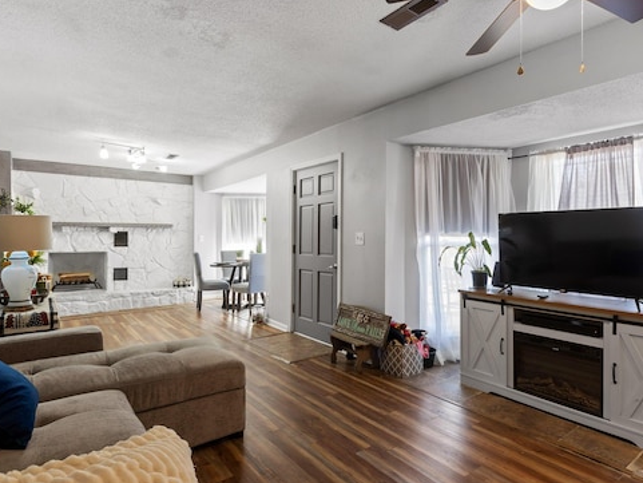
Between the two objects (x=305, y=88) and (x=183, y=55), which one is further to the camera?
(x=305, y=88)

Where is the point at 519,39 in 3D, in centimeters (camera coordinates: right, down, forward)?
(128, -130, 246)

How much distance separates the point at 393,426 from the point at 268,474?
36.1 inches

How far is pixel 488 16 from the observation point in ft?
7.25

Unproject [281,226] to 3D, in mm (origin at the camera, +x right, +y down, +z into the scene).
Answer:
(-531, -202, 5438)

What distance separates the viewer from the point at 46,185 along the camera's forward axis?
6.82m

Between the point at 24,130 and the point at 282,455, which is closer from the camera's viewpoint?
the point at 282,455

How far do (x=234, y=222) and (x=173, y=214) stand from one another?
1382 millimetres

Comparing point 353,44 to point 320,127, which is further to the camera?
point 320,127

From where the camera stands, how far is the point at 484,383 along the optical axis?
3.18 meters

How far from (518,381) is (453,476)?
49.0 inches

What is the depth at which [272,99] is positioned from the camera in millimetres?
3674

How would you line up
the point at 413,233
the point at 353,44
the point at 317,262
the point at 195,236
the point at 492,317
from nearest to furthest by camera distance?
1. the point at 353,44
2. the point at 492,317
3. the point at 413,233
4. the point at 317,262
5. the point at 195,236

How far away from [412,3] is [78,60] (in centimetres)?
241

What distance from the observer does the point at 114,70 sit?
10.1 feet

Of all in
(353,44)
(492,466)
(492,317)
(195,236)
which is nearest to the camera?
(492,466)

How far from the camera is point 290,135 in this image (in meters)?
4.97

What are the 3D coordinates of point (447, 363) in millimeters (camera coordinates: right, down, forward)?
(1273, 1222, 3909)

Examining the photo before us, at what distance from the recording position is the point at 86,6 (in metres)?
2.22

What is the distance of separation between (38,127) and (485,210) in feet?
16.9

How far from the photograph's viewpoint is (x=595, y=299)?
2801 mm

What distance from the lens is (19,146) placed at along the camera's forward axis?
18.9 ft

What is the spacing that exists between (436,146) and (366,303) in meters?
1.75
